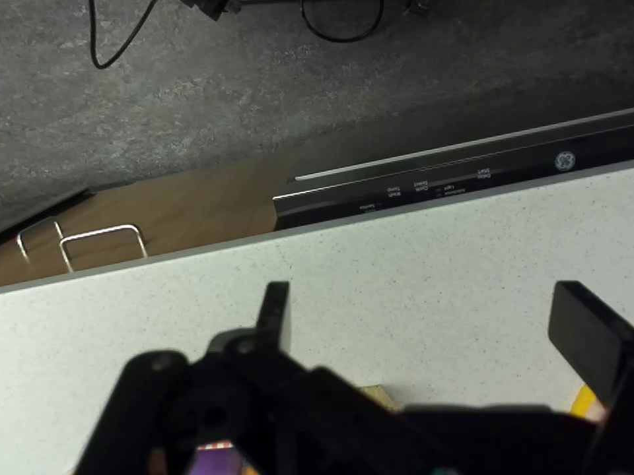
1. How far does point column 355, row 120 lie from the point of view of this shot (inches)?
50.0 inches.
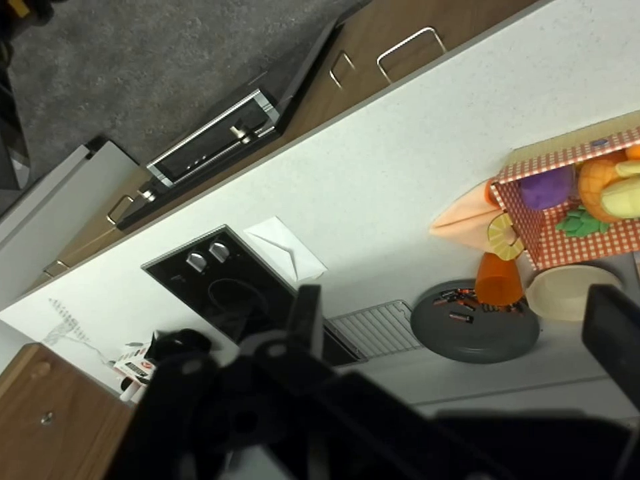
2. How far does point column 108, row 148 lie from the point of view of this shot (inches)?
87.6 inches.
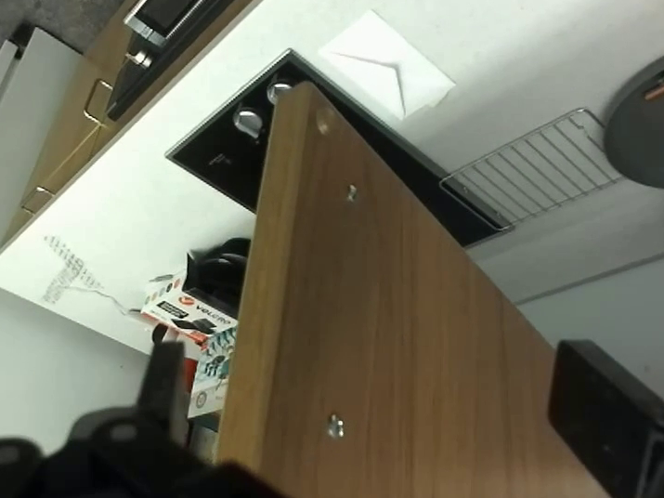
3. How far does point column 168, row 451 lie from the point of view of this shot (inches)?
4.2 inches.
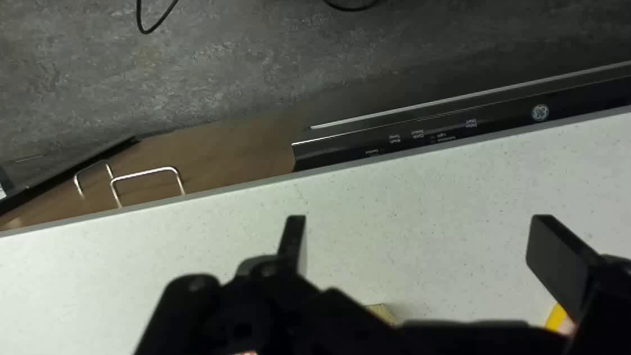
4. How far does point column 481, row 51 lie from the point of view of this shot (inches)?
46.9 inches.
